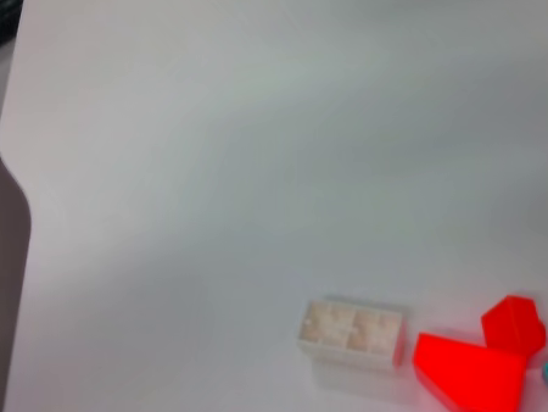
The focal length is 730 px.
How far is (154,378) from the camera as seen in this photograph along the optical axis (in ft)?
0.813

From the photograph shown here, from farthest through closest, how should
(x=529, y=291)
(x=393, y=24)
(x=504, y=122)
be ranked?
(x=393, y=24)
(x=504, y=122)
(x=529, y=291)

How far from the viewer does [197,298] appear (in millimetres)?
261

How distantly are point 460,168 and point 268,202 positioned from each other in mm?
72

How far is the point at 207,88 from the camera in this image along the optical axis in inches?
12.60

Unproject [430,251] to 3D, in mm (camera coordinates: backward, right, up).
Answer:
(-245, 53, -15)

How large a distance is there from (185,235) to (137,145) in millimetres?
55

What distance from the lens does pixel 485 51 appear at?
0.946 feet

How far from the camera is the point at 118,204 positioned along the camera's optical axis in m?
0.296

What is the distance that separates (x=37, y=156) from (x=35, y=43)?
76mm

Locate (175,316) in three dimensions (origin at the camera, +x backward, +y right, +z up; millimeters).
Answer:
(-259, -34, -38)

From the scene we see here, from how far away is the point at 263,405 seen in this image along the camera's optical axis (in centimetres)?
23.2

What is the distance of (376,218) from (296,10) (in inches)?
4.80

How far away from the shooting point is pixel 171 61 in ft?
1.102

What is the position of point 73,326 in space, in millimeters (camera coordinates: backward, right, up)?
(-268, -71, -42)

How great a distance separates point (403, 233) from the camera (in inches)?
9.93

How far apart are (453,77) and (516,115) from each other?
0.031 meters

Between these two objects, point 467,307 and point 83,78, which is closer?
point 467,307

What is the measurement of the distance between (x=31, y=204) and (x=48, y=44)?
9.8 cm

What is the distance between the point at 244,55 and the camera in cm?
32.6

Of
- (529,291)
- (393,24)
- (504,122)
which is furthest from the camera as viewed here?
(393,24)

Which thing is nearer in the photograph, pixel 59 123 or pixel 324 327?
pixel 324 327

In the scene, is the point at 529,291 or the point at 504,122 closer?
the point at 529,291
